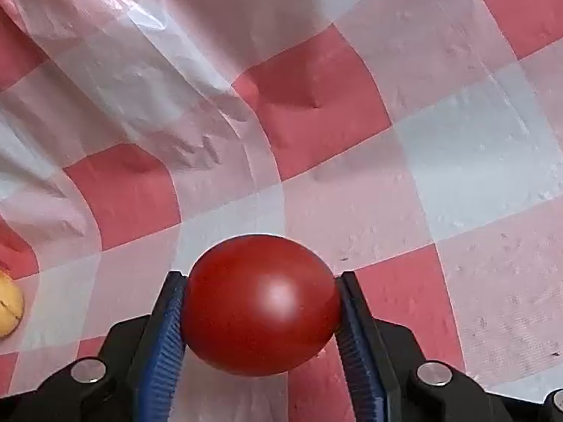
Query: Measure the width of the big red tomato at x=262, y=304 from the image. Use cm.
Result: 3.8 cm
